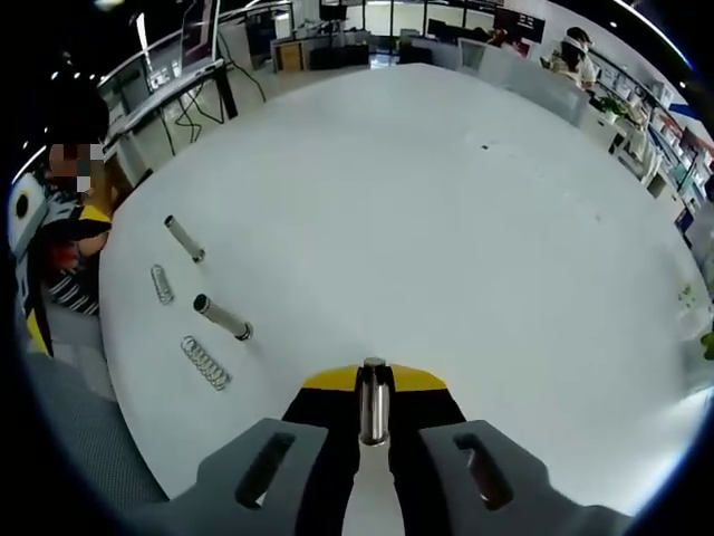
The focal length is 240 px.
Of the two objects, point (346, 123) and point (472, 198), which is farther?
point (346, 123)

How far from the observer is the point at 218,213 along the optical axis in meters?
0.237

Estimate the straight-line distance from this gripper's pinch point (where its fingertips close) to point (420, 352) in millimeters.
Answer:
44

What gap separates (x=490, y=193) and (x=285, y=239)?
23.3 centimetres

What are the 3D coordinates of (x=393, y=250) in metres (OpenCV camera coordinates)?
(0.023, -0.012, 0.201)

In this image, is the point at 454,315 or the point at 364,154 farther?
the point at 364,154

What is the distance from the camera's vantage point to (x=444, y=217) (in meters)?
0.221

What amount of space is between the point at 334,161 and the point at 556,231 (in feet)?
0.950

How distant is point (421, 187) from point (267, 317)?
20.2cm

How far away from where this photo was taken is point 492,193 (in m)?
0.244

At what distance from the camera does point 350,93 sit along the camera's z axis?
17.19 inches

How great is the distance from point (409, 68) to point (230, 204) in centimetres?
81.5

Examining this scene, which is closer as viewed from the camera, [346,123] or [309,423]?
[309,423]

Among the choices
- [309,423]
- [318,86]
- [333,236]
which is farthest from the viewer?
[318,86]

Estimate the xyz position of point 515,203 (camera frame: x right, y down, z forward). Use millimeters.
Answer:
(179, -73, 235)

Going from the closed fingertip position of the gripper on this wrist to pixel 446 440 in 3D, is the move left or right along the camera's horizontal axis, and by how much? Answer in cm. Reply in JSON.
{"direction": "right", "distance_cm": 1.8}

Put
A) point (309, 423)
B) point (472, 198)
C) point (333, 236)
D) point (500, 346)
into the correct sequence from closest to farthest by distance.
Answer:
1. point (309, 423)
2. point (500, 346)
3. point (333, 236)
4. point (472, 198)

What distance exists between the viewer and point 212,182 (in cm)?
27.4

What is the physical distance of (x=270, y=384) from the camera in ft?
0.466

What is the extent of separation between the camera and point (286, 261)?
0.647ft

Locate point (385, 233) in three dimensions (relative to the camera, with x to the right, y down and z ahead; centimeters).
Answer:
(1.7, -2.8, 21.1)

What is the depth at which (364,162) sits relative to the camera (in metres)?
0.274

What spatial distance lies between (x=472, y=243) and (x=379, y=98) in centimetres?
39.7

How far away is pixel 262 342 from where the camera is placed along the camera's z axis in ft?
0.521

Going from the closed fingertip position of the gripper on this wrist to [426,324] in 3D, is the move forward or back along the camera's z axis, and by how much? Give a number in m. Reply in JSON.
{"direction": "forward", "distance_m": 0.039}

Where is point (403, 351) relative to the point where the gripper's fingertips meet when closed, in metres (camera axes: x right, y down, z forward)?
(0.022, -0.002, 0.029)

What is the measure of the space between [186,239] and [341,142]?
0.240m
